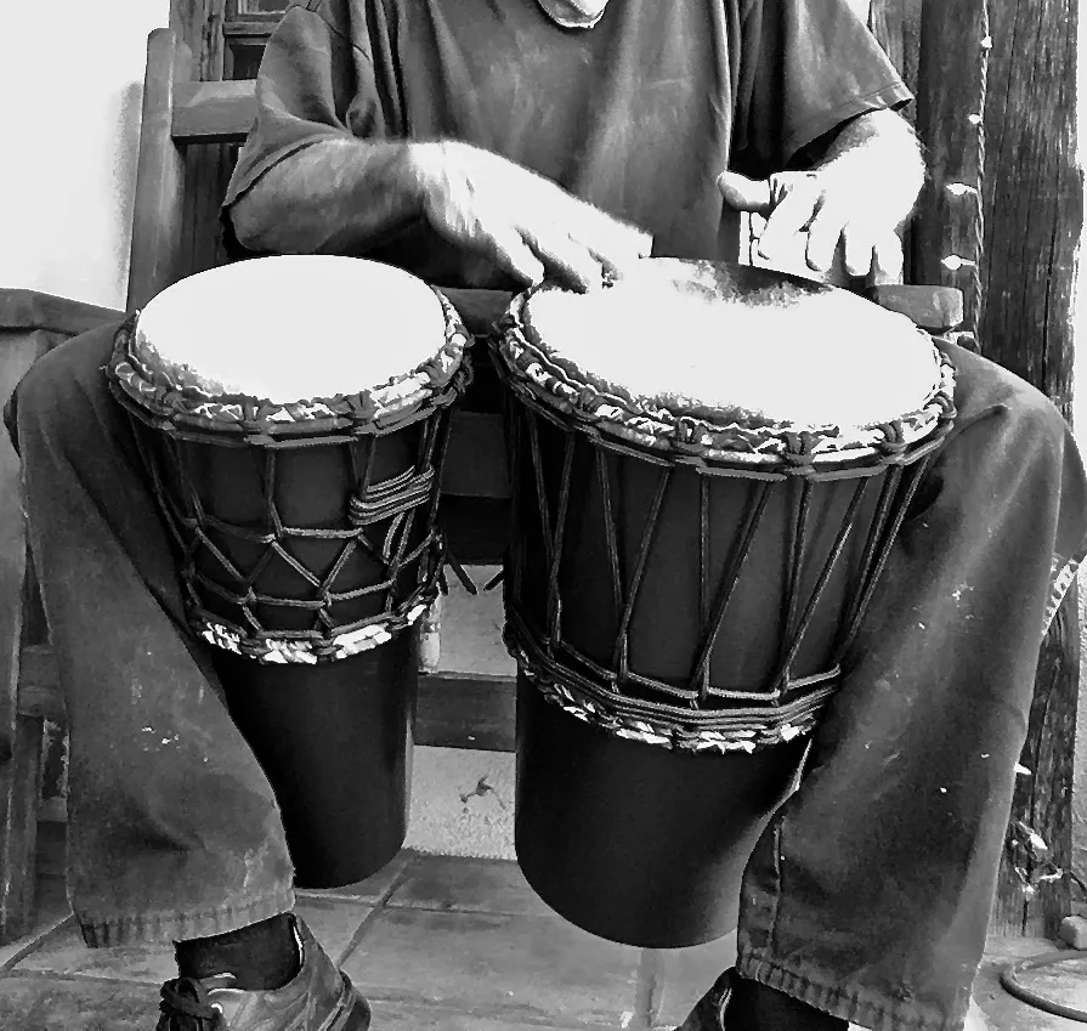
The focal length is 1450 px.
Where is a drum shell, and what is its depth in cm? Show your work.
Location: (637, 792)
Edges: (632, 942), (680, 466)
Size in the image = √((680 - 632)² + (942 - 466)²) = 478 px
Physical size ≈ 30.5 cm
Distance = focal length · physical size / size in the image = 1450 · 30.5 / 478 = 92.5 cm
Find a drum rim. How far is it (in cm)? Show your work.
Location: (701, 428)
Edges: (500, 373), (941, 435)
Size in the image = √((941 - 500)² + (435 - 373)²) = 445 px
Physical size ≈ 26.1 cm
Distance = focal length · physical size / size in the image = 1450 · 26.1 / 445 = 85.0 cm
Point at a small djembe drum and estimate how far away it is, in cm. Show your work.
Location: (690, 566)
Edges: (612, 935), (758, 270)
Size in the image = √((758 - 612)² + (935 - 270)²) = 681 px
Physical size ≈ 42.6 cm
Distance = focal length · physical size / size in the image = 1450 · 42.6 / 681 = 90.7 cm
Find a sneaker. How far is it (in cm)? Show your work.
Location: (267, 1007)
Edges: (160, 1009), (357, 992)
Size in the image = √((357 - 160)² + (1009 - 992)²) = 198 px
Physical size ≈ 13.4 cm
Distance = focal length · physical size / size in the image = 1450 · 13.4 / 198 = 98.1 cm
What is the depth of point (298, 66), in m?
1.172
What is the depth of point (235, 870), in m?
0.908
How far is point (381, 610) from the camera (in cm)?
96.1
